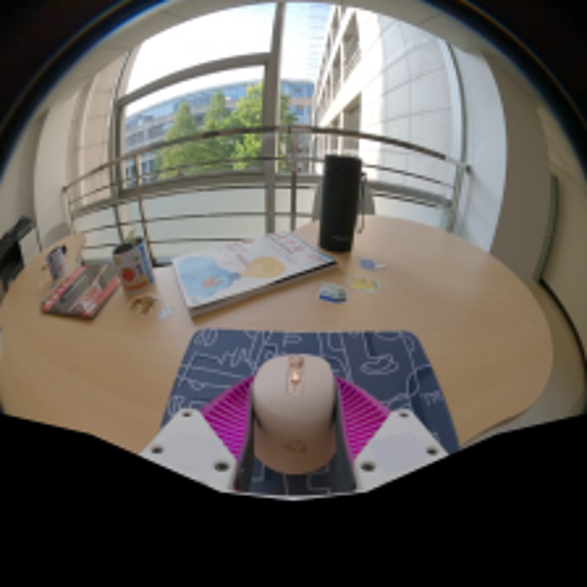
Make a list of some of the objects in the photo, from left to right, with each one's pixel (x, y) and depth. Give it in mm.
1. black cylindrical speaker: [341, 184]; 418 mm
2. small colorful sticker: [360, 284]; 395 mm
3. dark blue mouse pad: [391, 365]; 247 mm

